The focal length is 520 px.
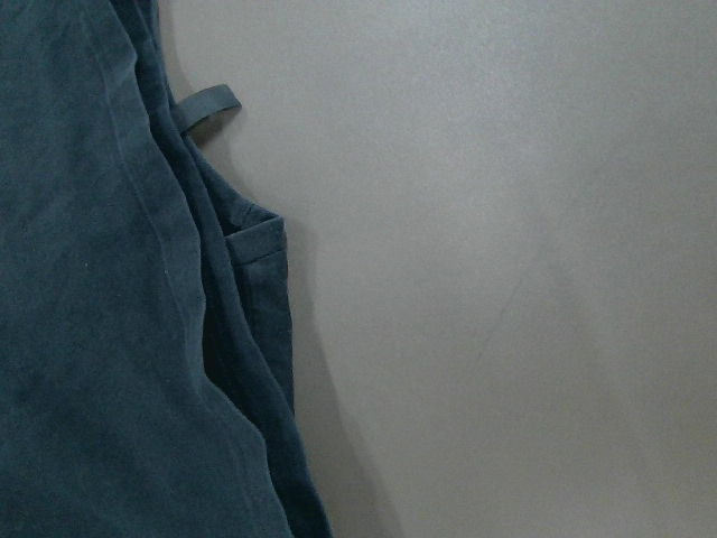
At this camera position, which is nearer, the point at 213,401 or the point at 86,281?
the point at 213,401

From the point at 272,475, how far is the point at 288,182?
0.136 m

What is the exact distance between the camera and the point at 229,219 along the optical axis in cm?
25.1

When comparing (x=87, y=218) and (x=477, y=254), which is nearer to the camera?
(x=477, y=254)

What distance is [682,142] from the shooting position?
0.230 meters

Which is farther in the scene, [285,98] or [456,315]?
[285,98]

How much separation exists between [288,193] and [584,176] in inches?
5.44

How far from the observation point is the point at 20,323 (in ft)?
0.839

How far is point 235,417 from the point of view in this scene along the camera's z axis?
219mm

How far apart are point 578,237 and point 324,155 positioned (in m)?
0.125

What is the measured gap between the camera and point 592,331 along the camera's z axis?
223 millimetres

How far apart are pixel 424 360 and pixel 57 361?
175 millimetres

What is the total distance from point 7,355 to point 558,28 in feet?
1.019

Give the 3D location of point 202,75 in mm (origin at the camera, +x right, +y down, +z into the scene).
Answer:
(-83, -101, 273)

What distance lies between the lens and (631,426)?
0.705 feet

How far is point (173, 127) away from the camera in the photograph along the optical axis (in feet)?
0.835

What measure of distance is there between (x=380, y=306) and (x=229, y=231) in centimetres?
8.2

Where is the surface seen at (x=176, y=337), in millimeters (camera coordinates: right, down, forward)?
(-86, 33, 243)

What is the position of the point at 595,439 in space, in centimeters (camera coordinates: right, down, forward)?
(9.8, 7.2, 21.6)

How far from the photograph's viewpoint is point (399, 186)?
24.7cm

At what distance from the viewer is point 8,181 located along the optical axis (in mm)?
270
